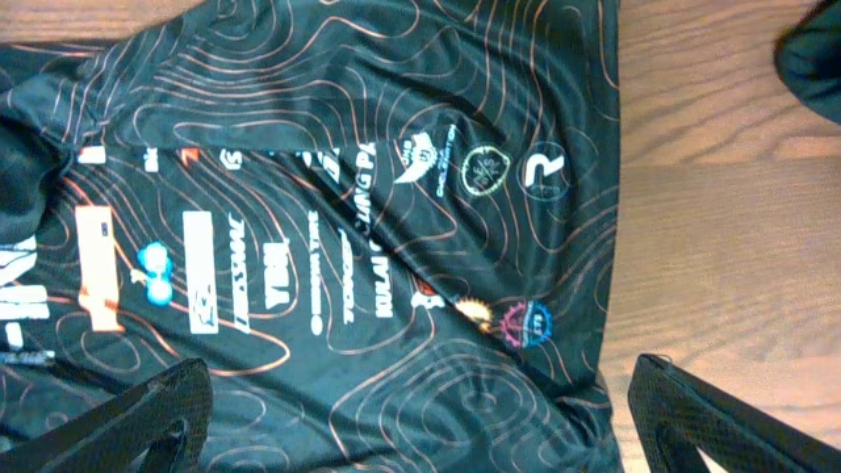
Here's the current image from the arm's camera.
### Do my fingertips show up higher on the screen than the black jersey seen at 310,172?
No.

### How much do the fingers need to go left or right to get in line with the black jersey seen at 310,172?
Left by 8.1 cm.

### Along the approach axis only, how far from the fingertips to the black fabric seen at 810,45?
28.2 cm.

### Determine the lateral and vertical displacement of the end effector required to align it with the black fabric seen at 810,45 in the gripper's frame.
Right by 29.6 cm; up by 6.8 cm.

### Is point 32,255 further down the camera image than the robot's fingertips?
No.

